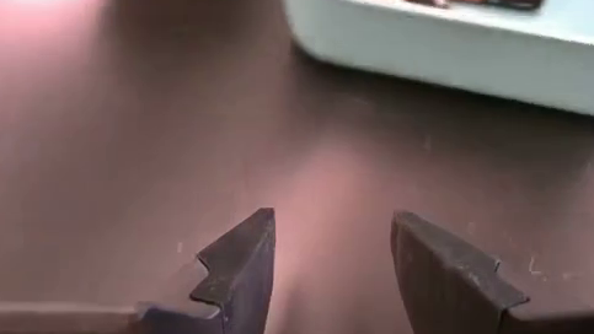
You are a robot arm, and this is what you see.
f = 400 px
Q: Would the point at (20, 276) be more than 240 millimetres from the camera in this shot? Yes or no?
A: no
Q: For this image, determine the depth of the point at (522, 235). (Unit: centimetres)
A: ~15.3 centimetres
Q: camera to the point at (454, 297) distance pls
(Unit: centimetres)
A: ~7.1 centimetres
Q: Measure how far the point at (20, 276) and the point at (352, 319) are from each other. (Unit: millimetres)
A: ~120 millimetres
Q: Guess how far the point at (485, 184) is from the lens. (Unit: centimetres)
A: ~16.3 centimetres
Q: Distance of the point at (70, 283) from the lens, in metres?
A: ~0.142 metres
